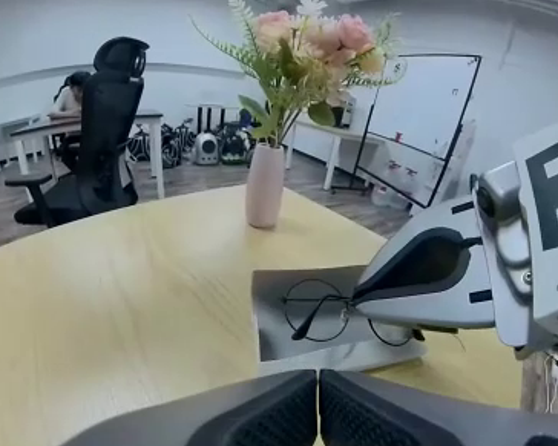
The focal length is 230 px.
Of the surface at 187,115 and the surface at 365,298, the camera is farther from the surface at 187,115.
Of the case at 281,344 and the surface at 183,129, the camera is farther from the surface at 183,129.
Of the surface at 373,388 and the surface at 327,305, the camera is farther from the surface at 327,305.
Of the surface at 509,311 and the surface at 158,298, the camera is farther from the surface at 158,298.
